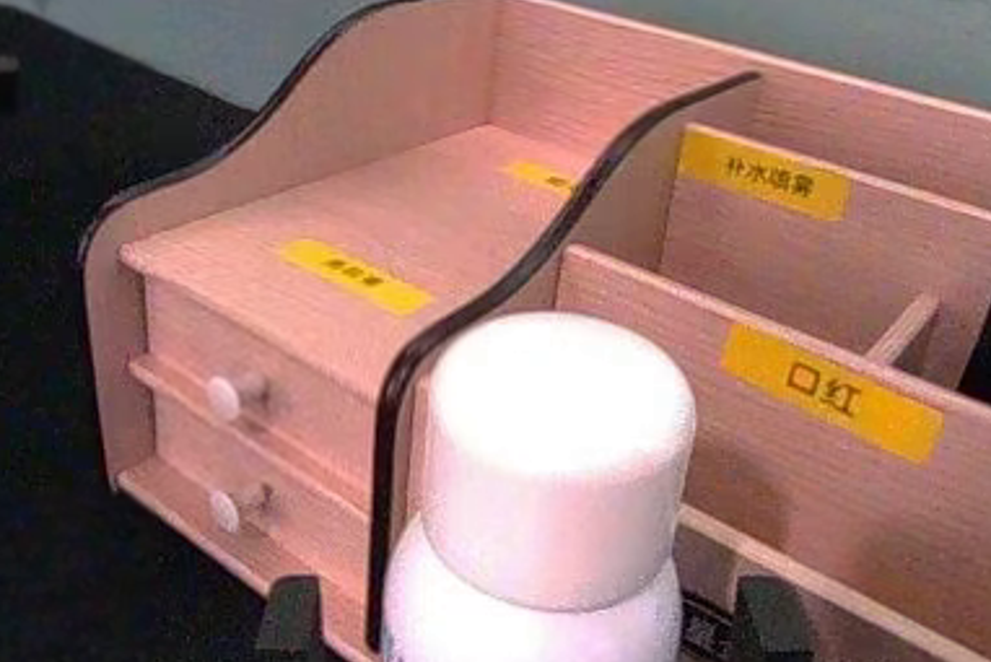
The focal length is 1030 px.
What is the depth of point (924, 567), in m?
0.228
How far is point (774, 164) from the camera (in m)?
0.284
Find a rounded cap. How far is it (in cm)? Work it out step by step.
Position in the image: (559, 437)
Opposite edges: (426, 447), (682, 474)
Apparent size = sqrt((682 - 426)^2 + (474 - 447)^2) = 257 px
Actual size ≈ 3.3 cm
Distance from the camera = focal length * actual size / apparent size = 1030 * 3.3 / 257 = 13.2 cm
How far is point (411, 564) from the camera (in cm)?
14.5
